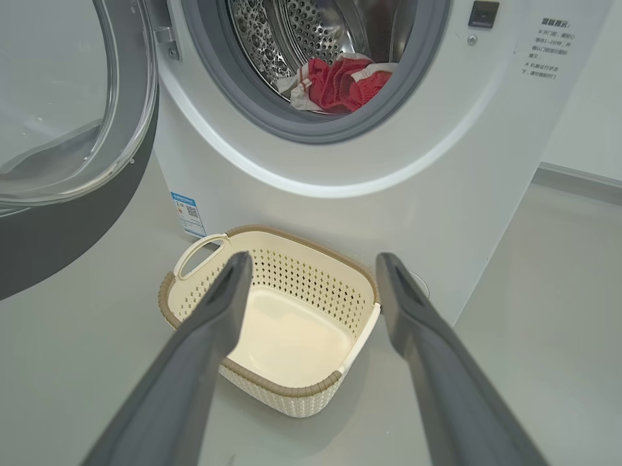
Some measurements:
The real-world distance between the basket at column 301, row 276 and point column 486, row 136 is approximately three hundred thirty-four millimetres.
The real-world distance between point column 271, row 141 and point column 268, row 384 is approximately three hundred thirteen millimetres.
The real-world distance between point column 291, row 279 and the clothes at column 343, row 81 is approximately three hundred twenty-two millimetres.
The real-world distance between point column 243, row 381 and point column 284, row 101 is approximately three hundred eighty-eight millimetres.
Of the clothes at column 343, row 81 and the basket at column 301, row 276, the camera is farther from the basket.
Between point column 271, row 141 and point column 486, row 136, the one closer to the camera is point column 486, row 136.
The estimated depth of point column 284, row 101 from the camera is four hundred seventy-four millimetres.
Of the two, point column 291, row 279 and point column 268, row 384, the one nearest the camera is point column 268, row 384.
